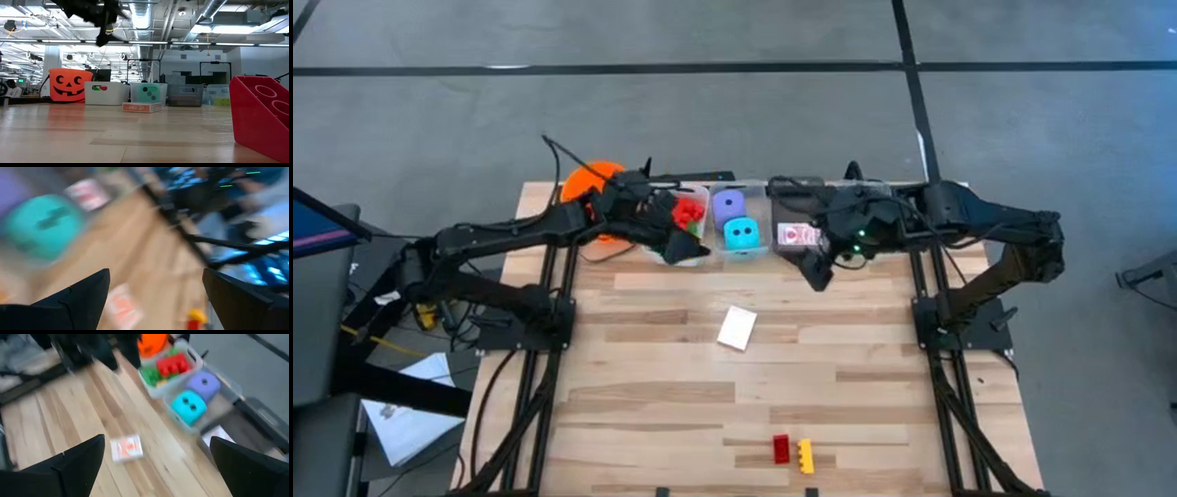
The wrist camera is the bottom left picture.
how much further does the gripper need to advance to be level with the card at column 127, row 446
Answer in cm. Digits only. 28.7
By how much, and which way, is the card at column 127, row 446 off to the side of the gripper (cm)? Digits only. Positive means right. -6.3
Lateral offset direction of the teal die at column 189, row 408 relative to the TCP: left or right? right
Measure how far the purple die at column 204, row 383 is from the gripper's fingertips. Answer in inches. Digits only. 15.0
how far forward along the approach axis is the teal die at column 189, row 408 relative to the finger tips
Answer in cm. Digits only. 28.9
